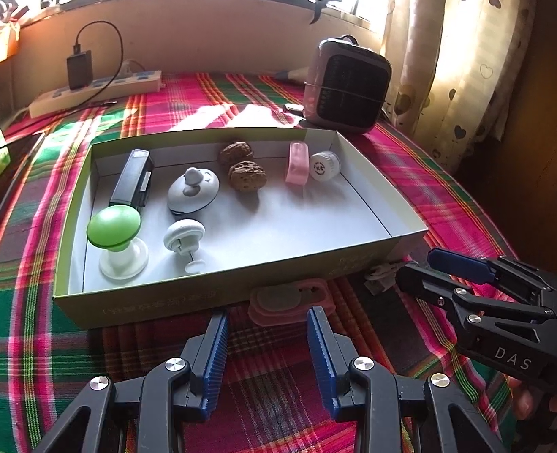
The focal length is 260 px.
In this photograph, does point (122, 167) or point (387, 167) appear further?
point (387, 167)

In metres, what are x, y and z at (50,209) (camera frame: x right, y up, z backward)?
(-0.186, 0.019, -0.153)

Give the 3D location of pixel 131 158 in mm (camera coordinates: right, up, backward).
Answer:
(-110, 54, -171)

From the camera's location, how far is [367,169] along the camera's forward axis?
22.9cm

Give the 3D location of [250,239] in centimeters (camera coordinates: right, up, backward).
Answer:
(-1.9, -0.9, -17.7)

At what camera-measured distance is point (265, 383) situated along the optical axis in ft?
0.373

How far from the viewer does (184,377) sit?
0.223ft

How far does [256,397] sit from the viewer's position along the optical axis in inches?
4.24

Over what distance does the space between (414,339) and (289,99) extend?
16.63 inches

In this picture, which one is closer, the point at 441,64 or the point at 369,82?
the point at 369,82

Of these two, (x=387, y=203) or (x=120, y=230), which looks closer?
(x=120, y=230)

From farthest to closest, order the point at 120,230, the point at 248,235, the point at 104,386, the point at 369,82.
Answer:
1. the point at 369,82
2. the point at 248,235
3. the point at 120,230
4. the point at 104,386

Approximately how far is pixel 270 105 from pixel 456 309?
0.374 metres

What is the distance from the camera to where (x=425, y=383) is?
2.53 inches

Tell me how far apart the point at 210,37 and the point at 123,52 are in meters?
0.186

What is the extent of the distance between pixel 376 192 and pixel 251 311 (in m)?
0.160

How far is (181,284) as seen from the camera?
0.107m

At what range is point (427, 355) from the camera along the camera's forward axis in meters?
0.140

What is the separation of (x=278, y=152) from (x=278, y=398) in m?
0.214

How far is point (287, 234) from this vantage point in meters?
0.188

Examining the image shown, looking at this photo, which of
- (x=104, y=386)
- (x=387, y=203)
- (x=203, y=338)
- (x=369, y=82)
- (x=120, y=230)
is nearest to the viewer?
(x=104, y=386)

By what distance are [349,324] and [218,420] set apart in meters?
0.095

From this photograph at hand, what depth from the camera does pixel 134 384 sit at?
0.207ft
